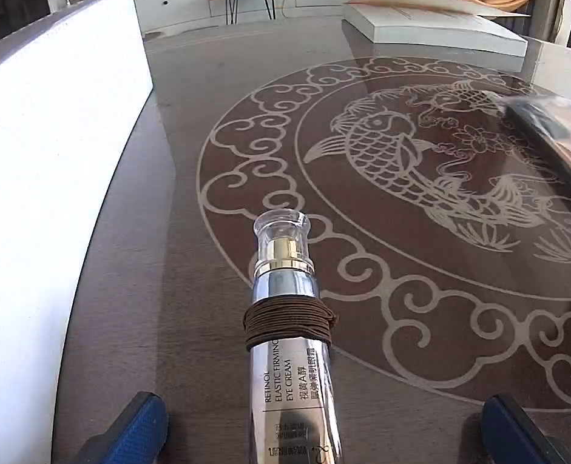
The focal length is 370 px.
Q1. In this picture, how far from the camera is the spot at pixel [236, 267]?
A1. About 15.3 cm

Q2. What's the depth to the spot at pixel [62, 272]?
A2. About 14.3 cm

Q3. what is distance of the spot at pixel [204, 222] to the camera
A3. About 17.4 cm

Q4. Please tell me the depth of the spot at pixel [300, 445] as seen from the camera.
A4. About 8.4 cm

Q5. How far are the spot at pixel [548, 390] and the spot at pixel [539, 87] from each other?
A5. About 32.7 cm

